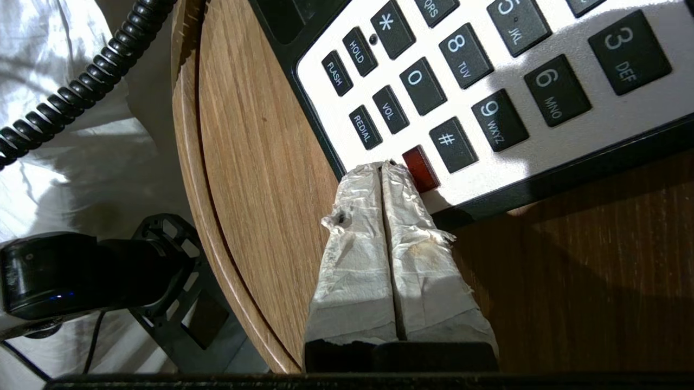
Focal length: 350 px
1. Tearing strips off a print of this image starting at its top, which of the keys seen at (461, 70) or the red button seen at (420, 166) is torn away first?
the keys
2. From the camera's own point of view, is the keys seen at (461, 70) toward its right or left?
right
3. If the photo is revealed on screen with an upward wipe, which of the keys seen at (461, 70) or the red button seen at (420, 166) shows up first?
the red button
